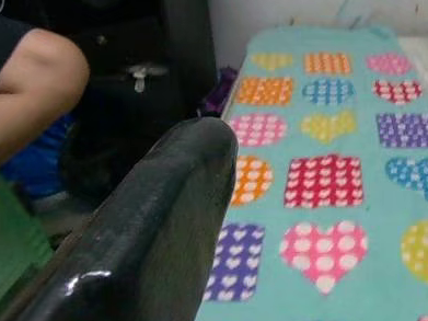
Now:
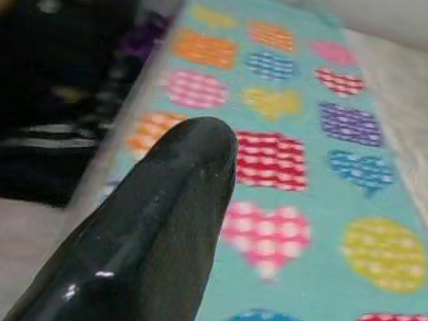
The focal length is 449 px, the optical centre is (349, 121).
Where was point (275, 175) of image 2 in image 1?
[332, 194]
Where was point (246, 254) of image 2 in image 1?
[306, 272]
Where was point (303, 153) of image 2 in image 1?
[360, 168]
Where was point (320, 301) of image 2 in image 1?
[378, 308]
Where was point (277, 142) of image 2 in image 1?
[334, 163]
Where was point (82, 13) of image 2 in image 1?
[165, 85]
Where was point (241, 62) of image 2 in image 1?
[298, 95]
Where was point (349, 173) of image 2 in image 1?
[407, 179]
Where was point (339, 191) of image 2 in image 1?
[397, 198]
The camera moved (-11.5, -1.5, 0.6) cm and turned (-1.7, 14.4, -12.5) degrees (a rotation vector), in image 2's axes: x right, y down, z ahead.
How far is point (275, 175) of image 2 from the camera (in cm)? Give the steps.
Same point in image 1: (332, 194)
Lens distortion: small
Without the rotation = (332, 194) rotated by (1.7, -14.4, 12.5) degrees = (202, 165)
Parallax in x = 202 − 275 = -73 px
Pixels from centre = 202 − 349 = -147 px
Depth = (focal length × move right − pixels from centre × move ahead) / parallax = (449 × (-11.5) − (-147) × 0.6) / (-73) = (-5163.5 − (-88.2)) / (-73) = -5075.3 / (-73) = 69.5 cm
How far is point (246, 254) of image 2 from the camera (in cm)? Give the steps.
Same point in image 1: (306, 272)
Lens distortion: small
Without the rotation = (306, 272) rotated by (1.7, -14.4, 12.5) degrees = (156, 241)
Parallax in x = 156 − 246 = -90 px
Pixels from centre = 156 − 349 = -193 px
Depth = (focal length × move right − pixels from centre × move ahead) / parallax = (449 × (-11.5) − (-193) × 0.6) / (-90) = (-5163.5 − (-115.8)) / (-90) = -5047.7 / (-90) = 56.1 cm
